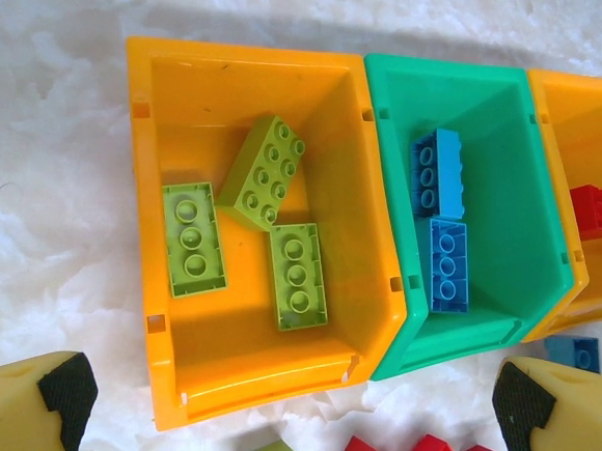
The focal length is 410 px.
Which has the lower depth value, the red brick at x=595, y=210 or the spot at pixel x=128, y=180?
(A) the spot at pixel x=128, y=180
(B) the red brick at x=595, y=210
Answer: A
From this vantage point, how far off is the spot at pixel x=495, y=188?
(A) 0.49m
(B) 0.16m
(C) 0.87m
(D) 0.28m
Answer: D
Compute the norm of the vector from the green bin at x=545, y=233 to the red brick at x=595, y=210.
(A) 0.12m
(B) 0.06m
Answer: B
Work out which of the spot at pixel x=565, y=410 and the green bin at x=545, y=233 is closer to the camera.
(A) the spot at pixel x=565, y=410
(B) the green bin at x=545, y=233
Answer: A
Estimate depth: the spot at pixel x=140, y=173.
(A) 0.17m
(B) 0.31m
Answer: A
